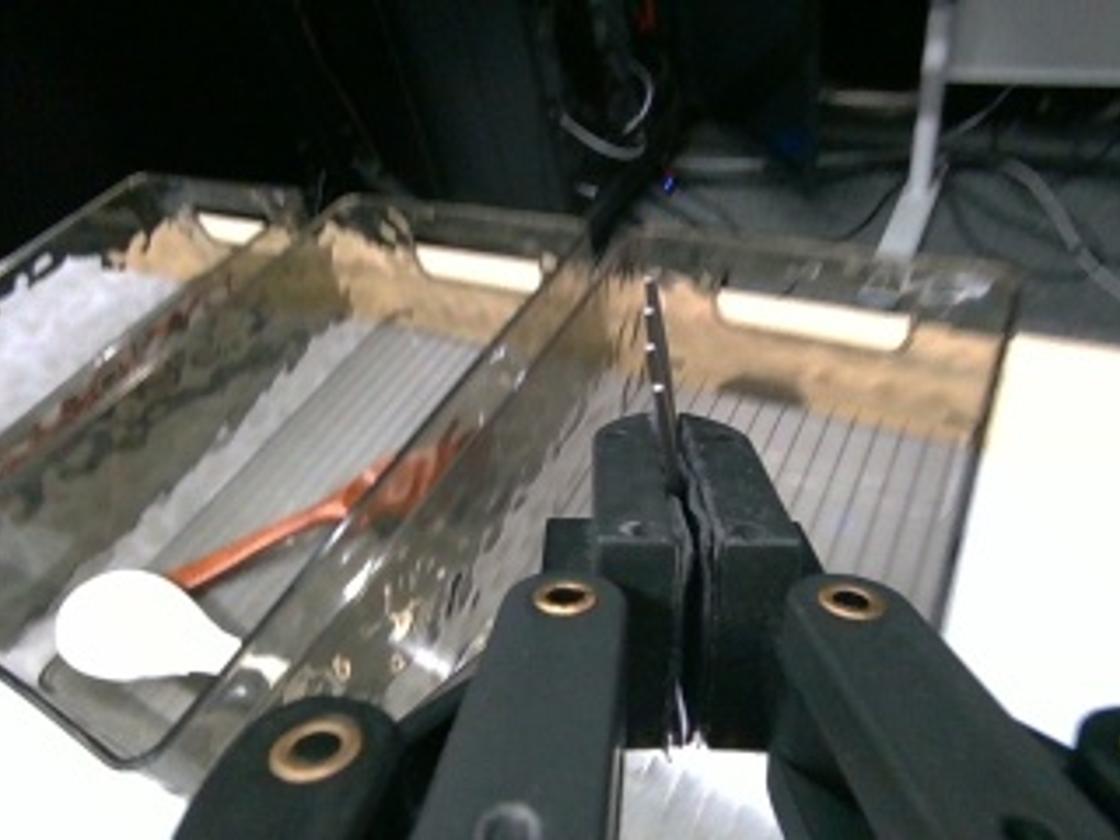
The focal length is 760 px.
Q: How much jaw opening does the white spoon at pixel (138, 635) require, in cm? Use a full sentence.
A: Side to side, the width of the white spoon at pixel (138, 635) is about 6.2 centimetres.
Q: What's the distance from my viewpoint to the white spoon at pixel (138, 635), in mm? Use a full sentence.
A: Measured from the camera, the white spoon at pixel (138, 635) is 300 millimetres away.
